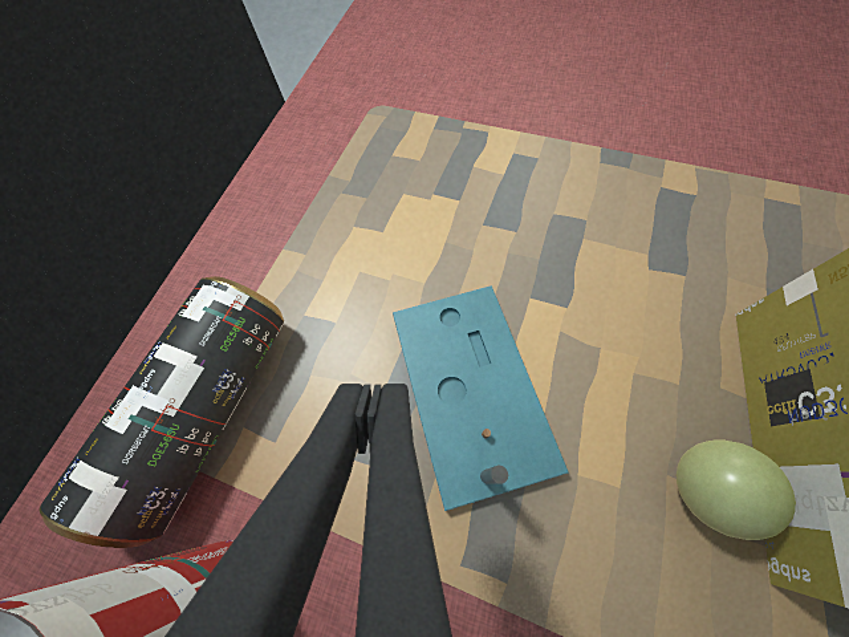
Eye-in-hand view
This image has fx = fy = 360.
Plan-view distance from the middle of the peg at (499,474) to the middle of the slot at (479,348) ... 73mm
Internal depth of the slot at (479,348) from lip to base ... 4mm
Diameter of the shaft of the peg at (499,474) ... 7mm
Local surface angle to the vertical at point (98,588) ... 0 degrees
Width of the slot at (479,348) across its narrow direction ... 8mm
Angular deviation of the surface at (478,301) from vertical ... 90 degrees
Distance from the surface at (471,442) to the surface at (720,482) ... 113mm
